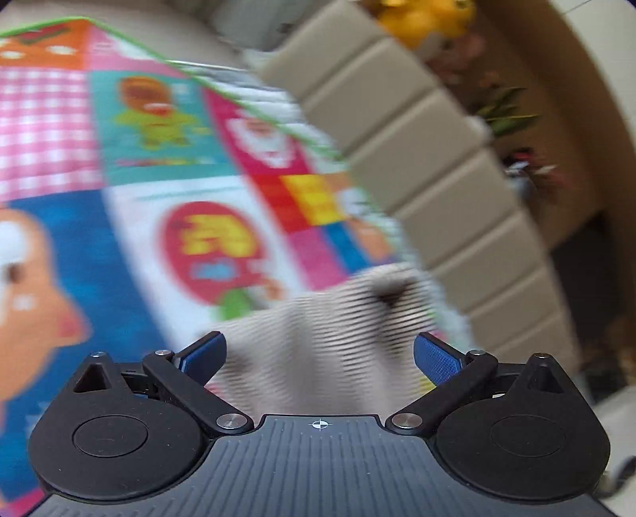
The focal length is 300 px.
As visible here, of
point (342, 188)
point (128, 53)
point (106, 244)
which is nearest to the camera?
point (106, 244)

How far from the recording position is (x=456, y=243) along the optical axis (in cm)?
73.1

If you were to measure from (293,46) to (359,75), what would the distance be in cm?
19.7

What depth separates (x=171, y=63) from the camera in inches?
13.63

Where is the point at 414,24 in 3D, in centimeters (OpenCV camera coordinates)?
(27.5, -70.0, 63.1)

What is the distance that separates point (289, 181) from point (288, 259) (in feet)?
0.504

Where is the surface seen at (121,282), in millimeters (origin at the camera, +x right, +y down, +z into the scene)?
(-153, 15, 192)

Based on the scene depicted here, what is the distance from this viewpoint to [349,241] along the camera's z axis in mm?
499

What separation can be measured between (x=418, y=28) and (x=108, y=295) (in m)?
0.956

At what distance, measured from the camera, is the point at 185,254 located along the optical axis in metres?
0.253

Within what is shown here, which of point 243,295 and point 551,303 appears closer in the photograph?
point 243,295

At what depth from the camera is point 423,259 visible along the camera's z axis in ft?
2.543

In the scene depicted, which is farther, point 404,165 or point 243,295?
point 404,165

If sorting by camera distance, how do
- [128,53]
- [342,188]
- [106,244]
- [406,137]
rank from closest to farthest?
[106,244]
[128,53]
[342,188]
[406,137]

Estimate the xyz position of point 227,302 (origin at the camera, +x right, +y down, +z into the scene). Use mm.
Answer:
(-85, 35, 264)

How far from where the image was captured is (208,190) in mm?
314

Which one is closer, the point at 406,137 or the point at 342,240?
the point at 342,240

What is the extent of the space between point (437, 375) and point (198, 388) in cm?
9.1

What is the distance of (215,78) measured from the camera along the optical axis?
1.518ft

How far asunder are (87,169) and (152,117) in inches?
5.05

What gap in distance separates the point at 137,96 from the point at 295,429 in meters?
0.397

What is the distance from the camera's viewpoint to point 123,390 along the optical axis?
0.065m

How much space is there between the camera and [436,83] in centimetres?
59.3
